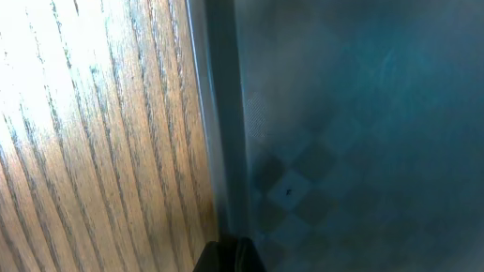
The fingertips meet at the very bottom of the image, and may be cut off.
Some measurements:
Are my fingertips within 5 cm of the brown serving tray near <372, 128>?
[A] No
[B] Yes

A

